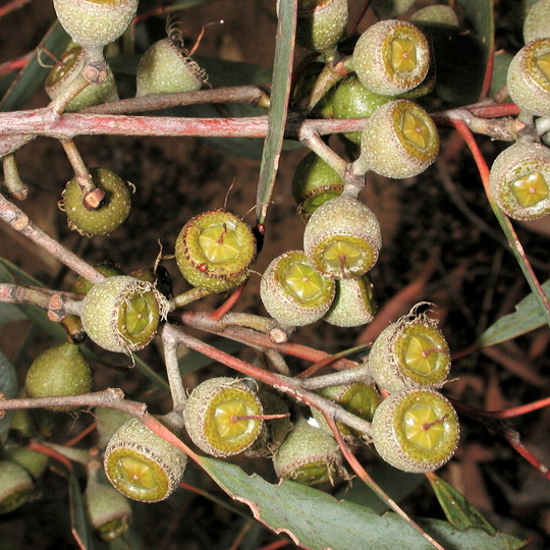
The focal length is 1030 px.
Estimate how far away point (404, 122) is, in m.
0.15
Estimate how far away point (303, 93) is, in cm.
16.5
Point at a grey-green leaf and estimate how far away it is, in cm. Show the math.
Position in the image: (339, 516)
Edge pixels: (205, 468), (519, 547)
Apparent size = sqrt((519 - 205)^2 + (547 - 468)^2) = 324 px
Physical size: about 4.8 cm
Depth = focal length * physical size / apparent size = 1030 * 4.8 / 324 = 15.3 cm
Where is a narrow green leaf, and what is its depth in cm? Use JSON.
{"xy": [6, 276], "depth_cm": 17.9}
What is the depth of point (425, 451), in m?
0.15
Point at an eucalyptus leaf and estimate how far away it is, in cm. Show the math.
Position in the image: (458, 507)
Edge pixels: (428, 478), (494, 534)
Apparent size = sqrt((494 - 428)^2 + (534 - 478)^2) = 87 px
Physical size: about 1.4 cm
Depth = focal length * physical size / apparent size = 1030 * 1.4 / 87 = 16.6 cm
